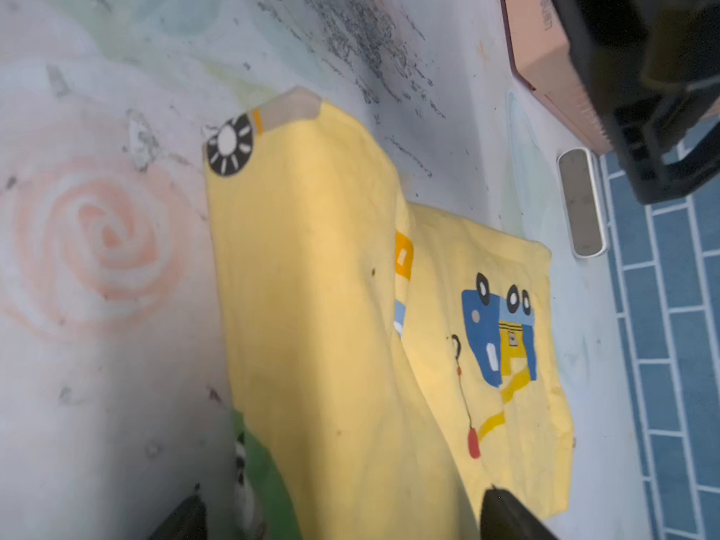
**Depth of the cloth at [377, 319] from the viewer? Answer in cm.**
8.9 cm.

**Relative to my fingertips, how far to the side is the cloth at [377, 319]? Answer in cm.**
Right by 0.9 cm.

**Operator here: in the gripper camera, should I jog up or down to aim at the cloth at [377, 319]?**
Up.

